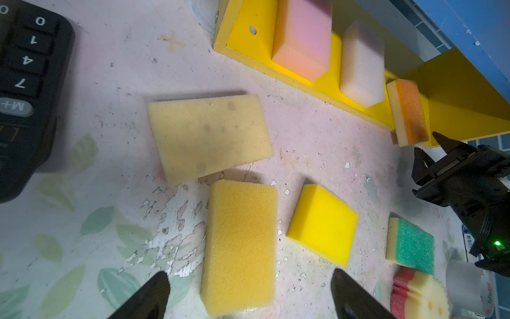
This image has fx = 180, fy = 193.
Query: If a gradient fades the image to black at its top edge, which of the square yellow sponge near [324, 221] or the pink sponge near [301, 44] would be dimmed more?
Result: the pink sponge
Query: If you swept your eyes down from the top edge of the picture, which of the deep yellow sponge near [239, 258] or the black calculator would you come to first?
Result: the black calculator
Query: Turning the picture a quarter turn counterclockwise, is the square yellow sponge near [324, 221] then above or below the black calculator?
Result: above
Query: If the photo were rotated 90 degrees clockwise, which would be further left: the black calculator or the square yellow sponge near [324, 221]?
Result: the square yellow sponge
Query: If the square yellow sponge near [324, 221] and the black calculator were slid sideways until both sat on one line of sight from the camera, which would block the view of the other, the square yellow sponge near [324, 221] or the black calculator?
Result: the black calculator
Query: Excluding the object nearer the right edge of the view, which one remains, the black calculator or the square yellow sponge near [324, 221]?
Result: the black calculator
